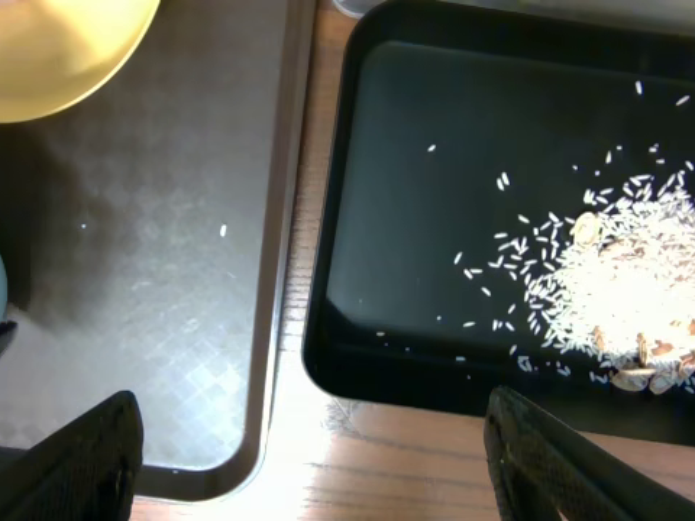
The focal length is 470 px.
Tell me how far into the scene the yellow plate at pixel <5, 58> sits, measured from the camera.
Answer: 22.3 centimetres
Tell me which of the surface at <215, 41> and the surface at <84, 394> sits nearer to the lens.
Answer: the surface at <215, 41>
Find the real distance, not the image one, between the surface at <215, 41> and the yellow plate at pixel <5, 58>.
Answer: 10.9 centimetres
